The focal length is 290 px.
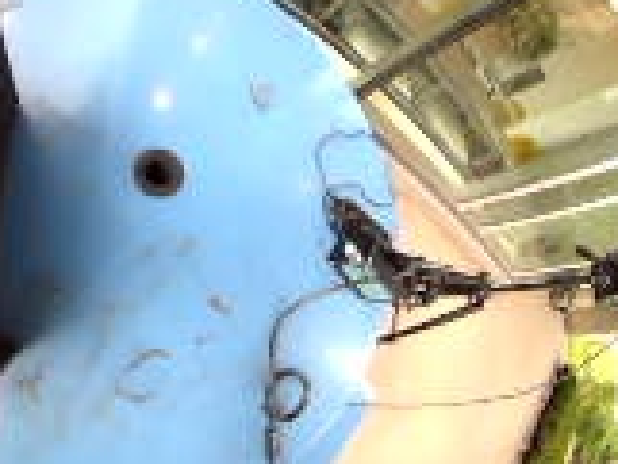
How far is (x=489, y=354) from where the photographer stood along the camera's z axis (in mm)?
2359

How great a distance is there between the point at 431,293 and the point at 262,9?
2.336ft

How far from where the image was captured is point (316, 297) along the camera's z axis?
515 mm

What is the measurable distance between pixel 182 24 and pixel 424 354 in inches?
84.49

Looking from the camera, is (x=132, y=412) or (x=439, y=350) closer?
(x=132, y=412)

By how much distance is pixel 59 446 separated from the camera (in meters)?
0.22

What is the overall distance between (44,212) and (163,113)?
0.23 metres

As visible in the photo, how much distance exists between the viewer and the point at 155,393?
0.32m

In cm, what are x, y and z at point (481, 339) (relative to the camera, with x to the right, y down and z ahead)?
(155.2, 94.8, 234.8)

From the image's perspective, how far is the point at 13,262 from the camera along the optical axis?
0.748 feet

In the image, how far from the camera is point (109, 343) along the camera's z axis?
0.29 metres

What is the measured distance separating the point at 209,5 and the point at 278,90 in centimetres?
24.0

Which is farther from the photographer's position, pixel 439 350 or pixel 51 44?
pixel 439 350

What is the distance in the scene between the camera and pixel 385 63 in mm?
1305

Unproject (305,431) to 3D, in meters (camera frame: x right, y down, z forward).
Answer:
(0.008, 0.352, 0.458)

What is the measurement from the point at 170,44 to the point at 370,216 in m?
0.50

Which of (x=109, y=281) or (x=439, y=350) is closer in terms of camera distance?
(x=109, y=281)

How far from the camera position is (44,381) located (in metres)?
0.23

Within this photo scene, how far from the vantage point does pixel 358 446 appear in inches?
59.84

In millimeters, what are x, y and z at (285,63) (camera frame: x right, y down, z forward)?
(-38, -367, 571)

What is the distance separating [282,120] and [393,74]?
1.10 m

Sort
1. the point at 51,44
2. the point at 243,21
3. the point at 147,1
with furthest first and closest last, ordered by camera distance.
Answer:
the point at 243,21 → the point at 147,1 → the point at 51,44

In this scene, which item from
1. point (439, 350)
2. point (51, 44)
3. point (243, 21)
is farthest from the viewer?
point (439, 350)
